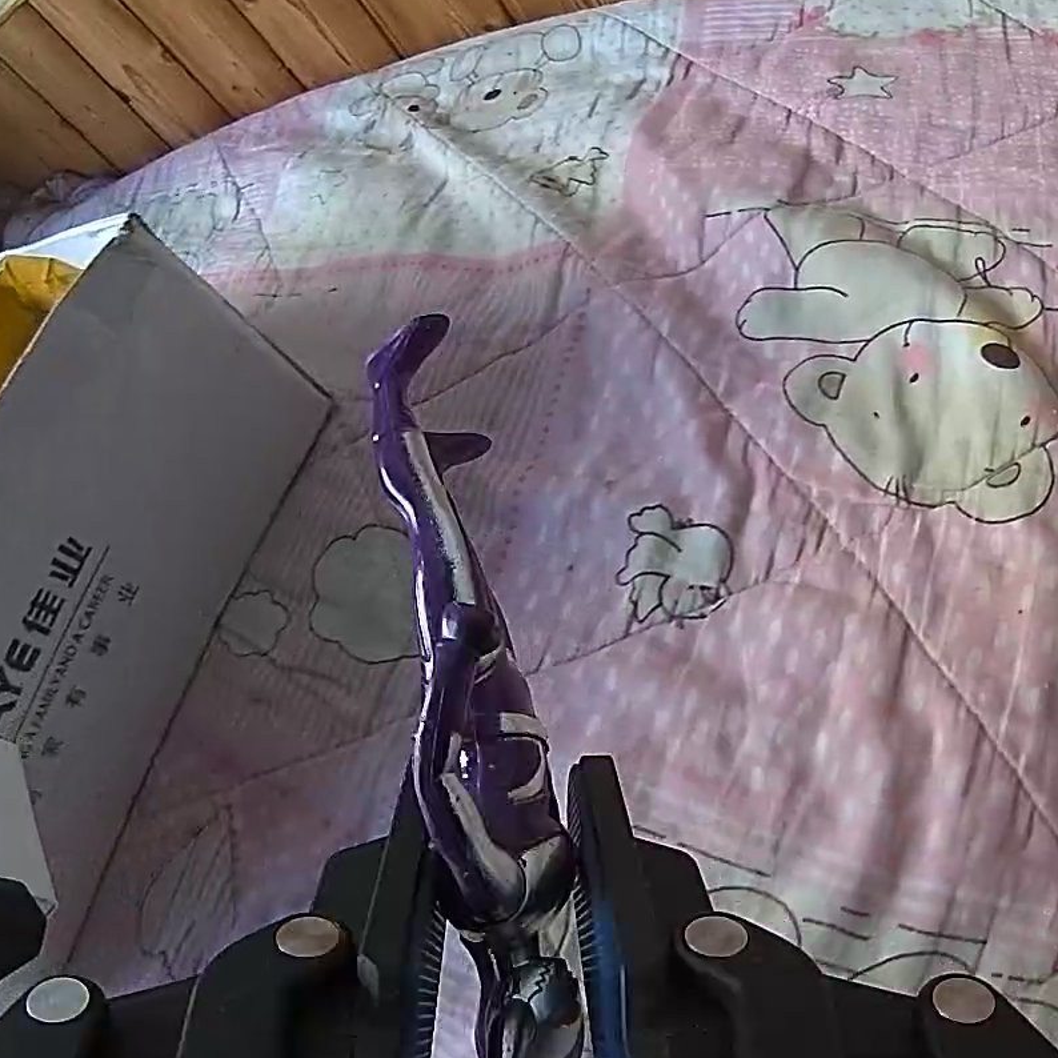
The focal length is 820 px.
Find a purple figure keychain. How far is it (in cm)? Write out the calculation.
Location: (480, 761)
Edges: (416, 733), (532, 709)
Size in the image = √((532 - 416)² + (733 - 709)²) = 118 px
Physical size ≈ 1.6 cm
Depth = focal length · physical size / size in the image = 820 · 1.6 / 118 = 11.1 cm
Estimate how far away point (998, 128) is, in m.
0.23
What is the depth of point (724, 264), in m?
0.26
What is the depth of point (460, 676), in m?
0.11
